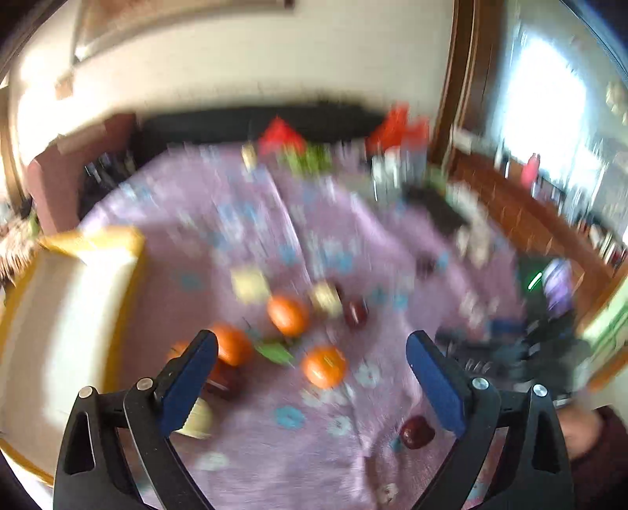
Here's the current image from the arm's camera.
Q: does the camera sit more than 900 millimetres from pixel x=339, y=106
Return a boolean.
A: True
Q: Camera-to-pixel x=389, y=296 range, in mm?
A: 270 millimetres
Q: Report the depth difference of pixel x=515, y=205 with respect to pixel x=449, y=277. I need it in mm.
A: 458 millimetres
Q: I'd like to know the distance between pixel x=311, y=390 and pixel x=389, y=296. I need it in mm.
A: 144 millimetres
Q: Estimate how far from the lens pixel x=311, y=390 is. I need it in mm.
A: 182 millimetres
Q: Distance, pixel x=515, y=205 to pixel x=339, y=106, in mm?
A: 1156 millimetres
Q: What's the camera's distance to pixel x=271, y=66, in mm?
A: 1202 millimetres
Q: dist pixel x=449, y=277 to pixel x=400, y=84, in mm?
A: 1752 millimetres
